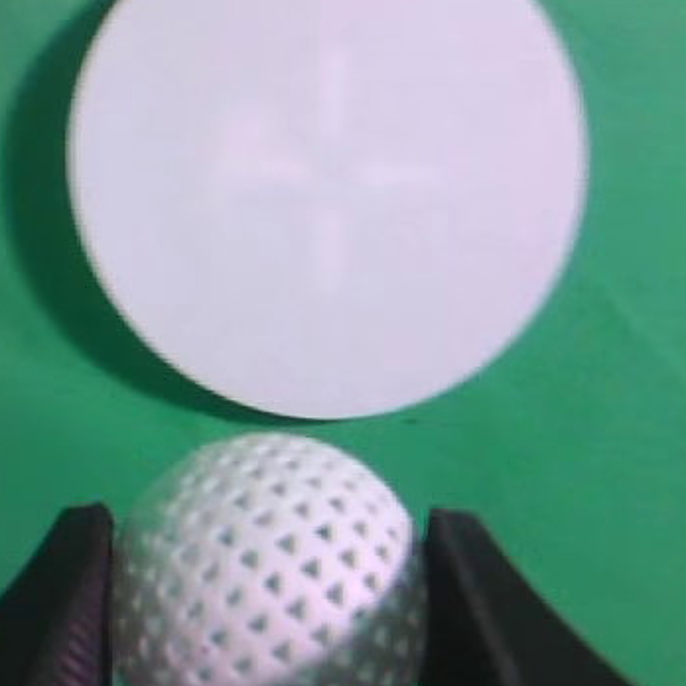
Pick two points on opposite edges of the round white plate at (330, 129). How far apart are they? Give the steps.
Actual span ≈ 12.3 cm
Edge pixels: (69, 156), (586, 156)
Span in pixels = 586 − 69 = 517 px
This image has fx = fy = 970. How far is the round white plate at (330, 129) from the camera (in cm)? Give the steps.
Depth = focal length × actual span / span in pixels = 970 × 12.3 / 517 = 23.1 cm
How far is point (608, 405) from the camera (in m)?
0.239
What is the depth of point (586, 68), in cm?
23.2
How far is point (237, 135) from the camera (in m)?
0.232
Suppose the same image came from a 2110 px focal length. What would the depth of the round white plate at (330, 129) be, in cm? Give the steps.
Depth = focal length × actual span / span in pixels = 2110 × 12.3 / 517 = 50.2 cm
